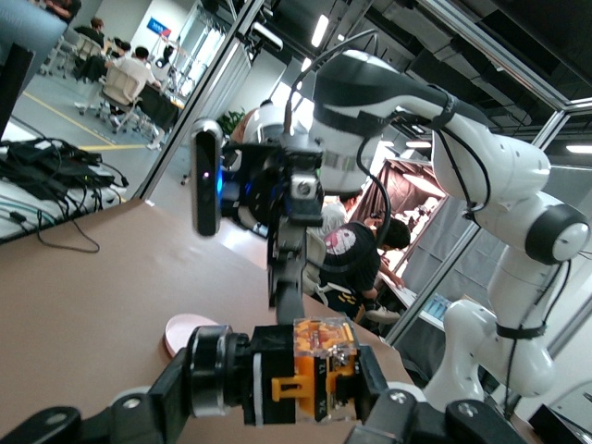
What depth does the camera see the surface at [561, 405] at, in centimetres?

169.6 centimetres.

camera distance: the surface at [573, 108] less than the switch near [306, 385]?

No.

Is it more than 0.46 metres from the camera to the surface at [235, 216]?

No.

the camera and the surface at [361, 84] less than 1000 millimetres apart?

Yes.

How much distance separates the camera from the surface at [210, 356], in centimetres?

13.4 centimetres.

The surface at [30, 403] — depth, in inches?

18.5 inches.

